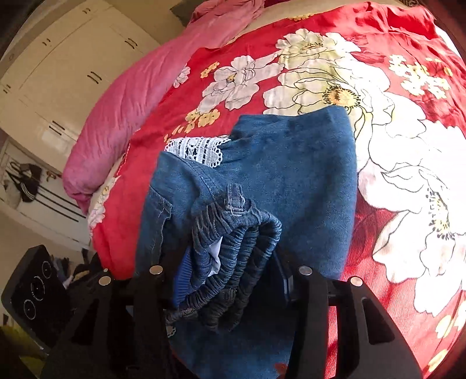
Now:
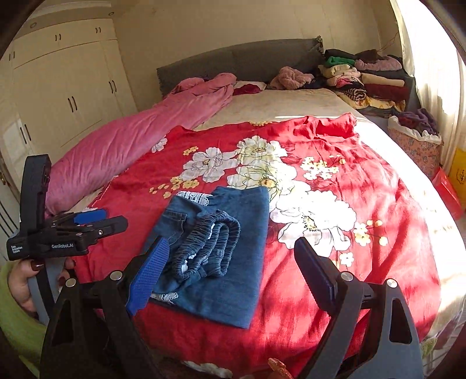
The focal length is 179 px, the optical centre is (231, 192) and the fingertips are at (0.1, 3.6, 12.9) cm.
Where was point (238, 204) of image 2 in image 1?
[283, 156]
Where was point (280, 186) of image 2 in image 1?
[367, 105]
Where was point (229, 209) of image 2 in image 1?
[265, 171]
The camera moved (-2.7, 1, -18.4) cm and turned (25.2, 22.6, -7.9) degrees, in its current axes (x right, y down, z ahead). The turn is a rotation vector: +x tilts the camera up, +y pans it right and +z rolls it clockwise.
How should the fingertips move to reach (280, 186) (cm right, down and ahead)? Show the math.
In image 1: (367, 105)
Lens distortion: too large to triangulate
Depth by eye: about 36.1 cm
Right of the camera: about 10.1 cm
Down from the camera: about -1.1 cm
From the fingertips = (right, down, depth) - fingertips = (10.1, -1.1, 36.1) - (0.1, 3.6, 12.9) = (10.0, -4.7, 23.2) cm
Between the fingers? no
